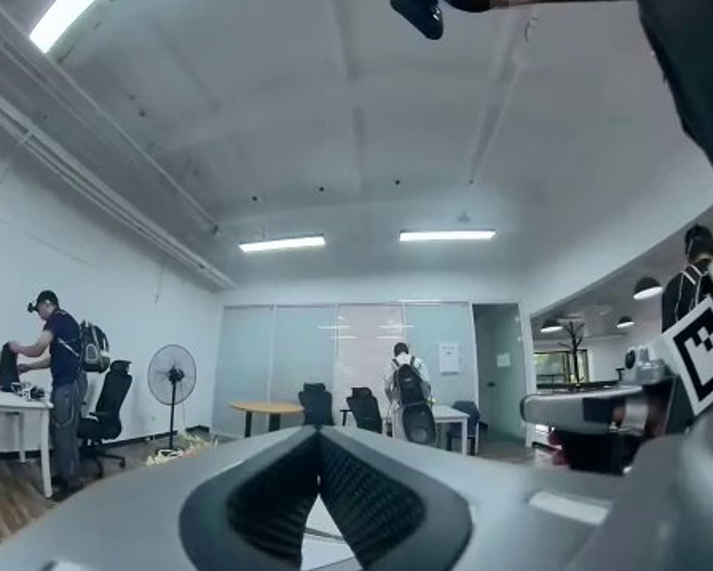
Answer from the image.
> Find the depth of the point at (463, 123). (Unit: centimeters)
Roughly 261.4 cm.
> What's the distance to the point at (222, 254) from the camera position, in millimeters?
Roughly 4361 mm.
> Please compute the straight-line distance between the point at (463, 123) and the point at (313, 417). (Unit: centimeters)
Roughly 433.8 cm.
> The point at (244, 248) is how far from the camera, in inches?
Roughly 124.5 in.
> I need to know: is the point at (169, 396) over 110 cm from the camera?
Yes.
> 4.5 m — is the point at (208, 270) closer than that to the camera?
Yes.
